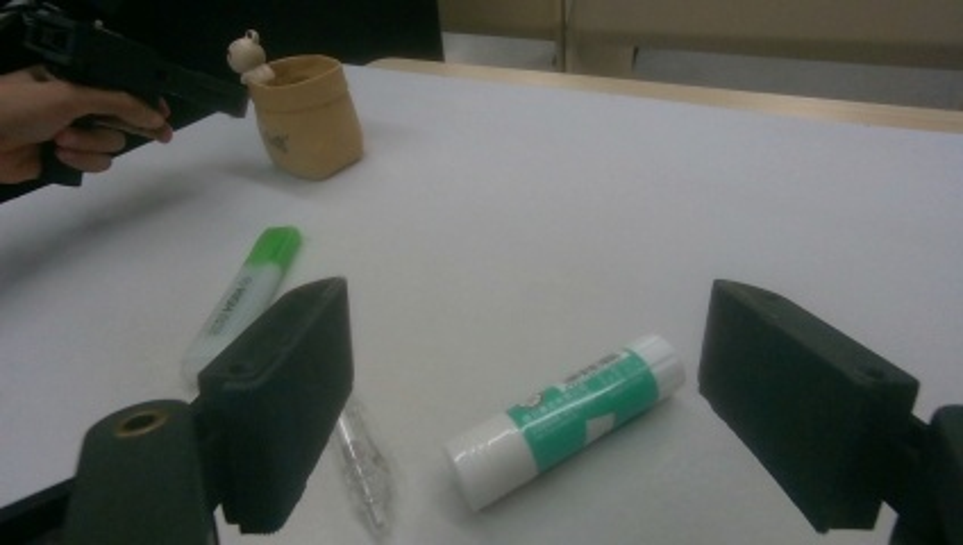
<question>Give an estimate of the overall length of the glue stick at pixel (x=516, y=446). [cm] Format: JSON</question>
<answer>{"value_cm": 9.5}</answer>
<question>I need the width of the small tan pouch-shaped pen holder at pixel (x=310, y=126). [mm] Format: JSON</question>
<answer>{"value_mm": 75}</answer>
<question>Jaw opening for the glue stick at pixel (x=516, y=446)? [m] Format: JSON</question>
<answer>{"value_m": 0.024}</answer>
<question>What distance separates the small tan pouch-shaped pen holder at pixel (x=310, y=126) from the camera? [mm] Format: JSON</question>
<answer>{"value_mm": 370}</answer>
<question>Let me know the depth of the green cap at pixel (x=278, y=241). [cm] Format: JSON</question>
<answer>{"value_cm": 30.8}</answer>
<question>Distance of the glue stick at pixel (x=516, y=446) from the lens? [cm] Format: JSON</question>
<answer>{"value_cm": 17.0}</answer>
